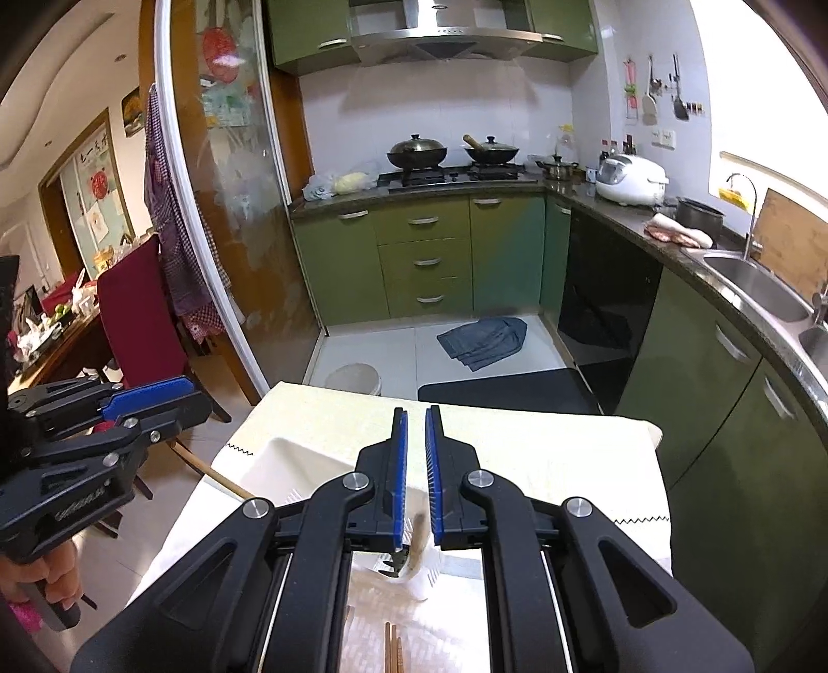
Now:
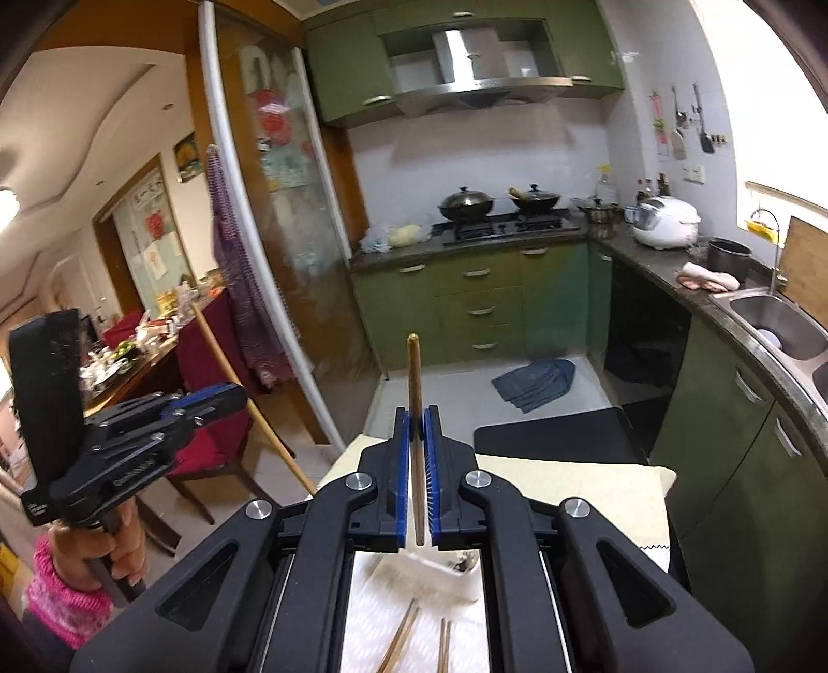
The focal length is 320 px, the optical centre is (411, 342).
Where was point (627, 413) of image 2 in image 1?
[584, 374]
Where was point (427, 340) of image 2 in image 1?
[368, 293]
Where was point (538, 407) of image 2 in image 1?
[488, 365]
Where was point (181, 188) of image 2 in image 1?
[126, 143]
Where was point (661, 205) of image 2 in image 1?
[628, 161]
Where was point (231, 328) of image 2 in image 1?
[159, 279]
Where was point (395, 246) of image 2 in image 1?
[338, 192]
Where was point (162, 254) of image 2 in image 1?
[104, 215]
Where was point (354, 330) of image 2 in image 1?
[291, 281]
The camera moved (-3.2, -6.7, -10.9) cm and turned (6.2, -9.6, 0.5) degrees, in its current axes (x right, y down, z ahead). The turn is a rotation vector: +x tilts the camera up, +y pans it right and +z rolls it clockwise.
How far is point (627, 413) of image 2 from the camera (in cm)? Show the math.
In image 1: (584, 374)
Lens distortion: too large to triangulate
Depth by eye ≈ 122.6 cm
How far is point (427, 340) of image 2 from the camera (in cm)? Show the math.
In image 1: (368, 293)
Lens distortion: small
With the camera's turn undone = (368, 293) rotated by (-6.2, 9.6, -0.5) degrees = (422, 328)
Shift in y = 328 - 340 = -12 px
Pixels from centre = 328 - 342 = -14 px
Depth = (focal length × move down - pixels from centre × move ahead) / shift = (320 × (-6.7) - (-14) × (-10.9)) / (-12) = (-2144 - 152.6) / (-12) = -2296.6 / (-12) = 191.4 cm
